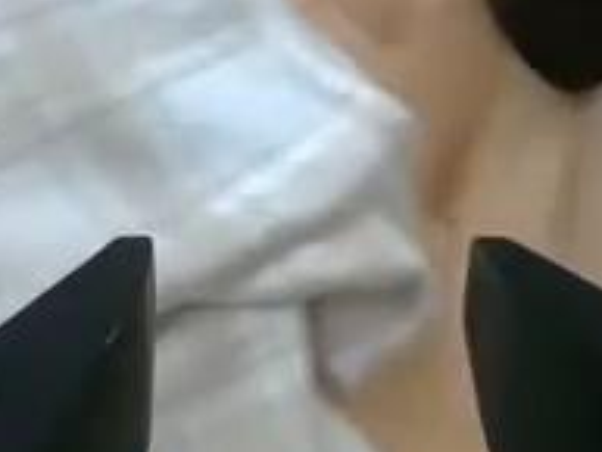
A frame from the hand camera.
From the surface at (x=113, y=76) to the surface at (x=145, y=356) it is 22 centimeters.
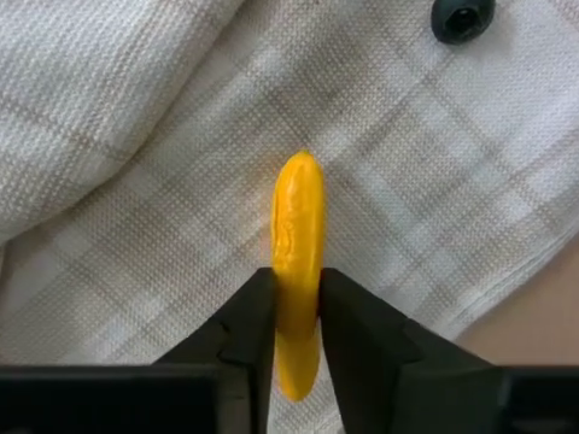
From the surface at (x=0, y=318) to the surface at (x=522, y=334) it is 15 centimeters.
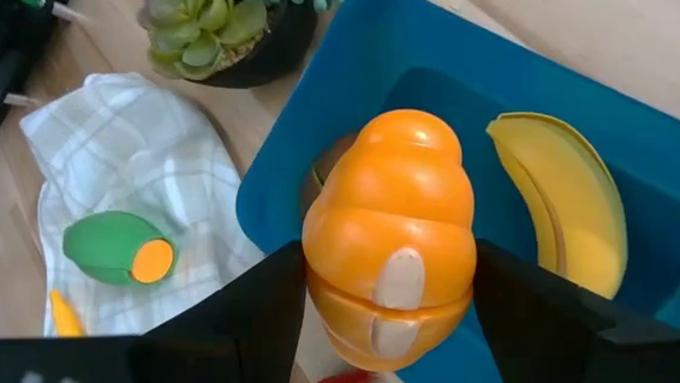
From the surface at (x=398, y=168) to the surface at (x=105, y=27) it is 37 centimeters.
